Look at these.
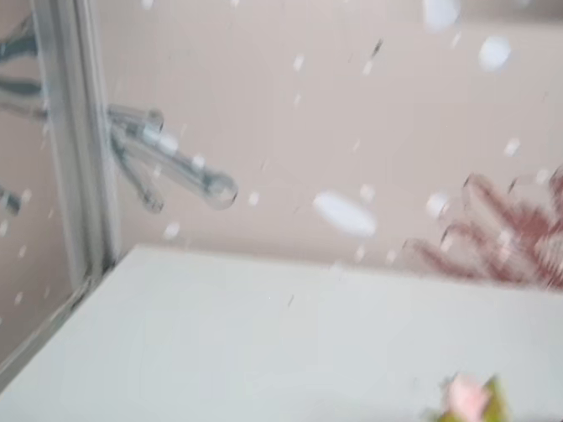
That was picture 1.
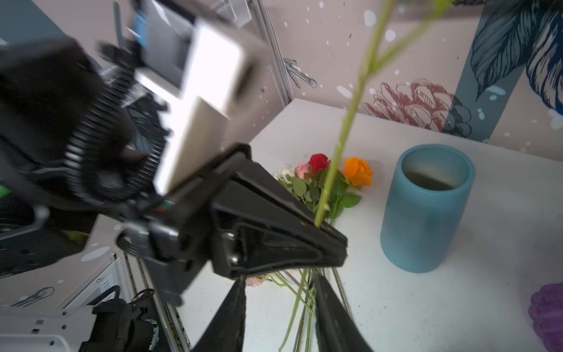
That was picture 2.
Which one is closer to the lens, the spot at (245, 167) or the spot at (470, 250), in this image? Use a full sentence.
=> The spot at (245, 167) and the spot at (470, 250) differ in depth, and the closer of them is the spot at (245, 167).
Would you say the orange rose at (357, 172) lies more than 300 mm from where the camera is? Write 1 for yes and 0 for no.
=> 1
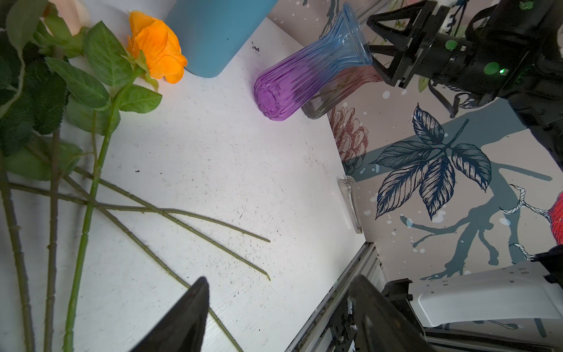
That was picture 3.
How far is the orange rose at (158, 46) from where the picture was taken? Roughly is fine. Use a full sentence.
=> The distance between the lens and the orange rose at (158, 46) is 234 mm.
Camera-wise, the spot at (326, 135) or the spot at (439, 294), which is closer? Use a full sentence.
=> From the camera's viewpoint, the closer of the spot at (326, 135) and the spot at (439, 294) is the spot at (439, 294).
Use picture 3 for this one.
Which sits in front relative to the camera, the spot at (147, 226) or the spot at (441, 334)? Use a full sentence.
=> Between the spot at (147, 226) and the spot at (441, 334), the one closer to the camera is the spot at (147, 226).
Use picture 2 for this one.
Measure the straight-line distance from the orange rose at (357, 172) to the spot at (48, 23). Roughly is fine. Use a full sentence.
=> Measured point to point, the orange rose at (357, 172) and the spot at (48, 23) are 693 mm apart.
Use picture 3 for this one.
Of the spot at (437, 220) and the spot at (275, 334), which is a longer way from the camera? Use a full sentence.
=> Of the pair the spot at (437, 220) and the spot at (275, 334), the one farther out is the spot at (437, 220).
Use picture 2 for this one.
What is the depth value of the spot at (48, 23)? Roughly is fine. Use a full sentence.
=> Measured from the camera, the spot at (48, 23) is 389 mm away.
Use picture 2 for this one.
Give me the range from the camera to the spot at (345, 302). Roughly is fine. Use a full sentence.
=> The distance from the camera to the spot at (345, 302) comes out to 354 mm.
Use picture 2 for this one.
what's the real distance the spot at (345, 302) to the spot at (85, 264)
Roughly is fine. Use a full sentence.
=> The vector from the spot at (345, 302) to the spot at (85, 264) has a length of 723 mm.
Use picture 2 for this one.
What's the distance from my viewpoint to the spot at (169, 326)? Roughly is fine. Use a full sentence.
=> Seen from the camera, the spot at (169, 326) lies at a depth of 433 mm.
